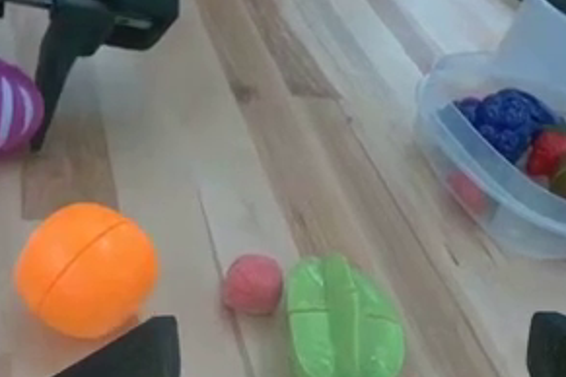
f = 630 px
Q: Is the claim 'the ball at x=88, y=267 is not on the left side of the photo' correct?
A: no
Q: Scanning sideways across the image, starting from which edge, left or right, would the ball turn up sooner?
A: left
